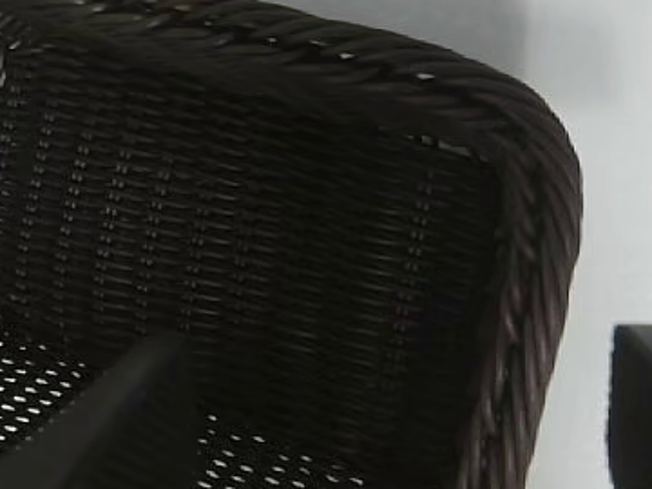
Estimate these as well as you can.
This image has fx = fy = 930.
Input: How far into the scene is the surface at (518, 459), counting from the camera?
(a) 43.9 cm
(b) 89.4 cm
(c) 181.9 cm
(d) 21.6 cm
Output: (d)
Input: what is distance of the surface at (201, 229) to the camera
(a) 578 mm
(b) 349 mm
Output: (b)
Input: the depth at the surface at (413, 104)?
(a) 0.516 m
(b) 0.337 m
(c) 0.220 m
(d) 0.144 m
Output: (c)
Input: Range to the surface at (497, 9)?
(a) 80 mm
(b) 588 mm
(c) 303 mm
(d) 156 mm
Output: (c)
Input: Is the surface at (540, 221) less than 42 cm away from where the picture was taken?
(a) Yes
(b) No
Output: (a)
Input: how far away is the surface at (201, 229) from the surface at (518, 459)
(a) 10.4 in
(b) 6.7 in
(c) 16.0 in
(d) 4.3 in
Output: (b)
